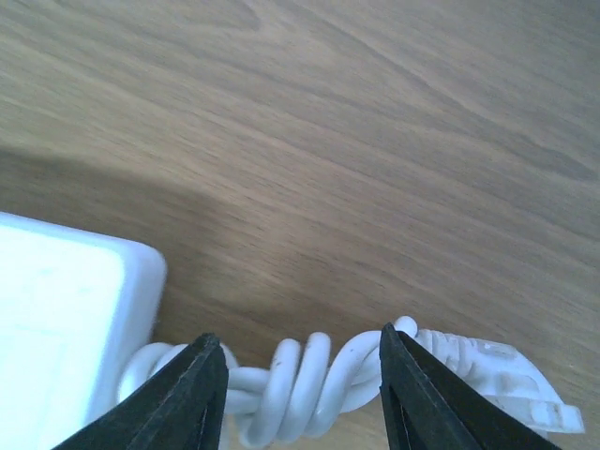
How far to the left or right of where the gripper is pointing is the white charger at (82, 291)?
I'd say 2.2 inches to the left.
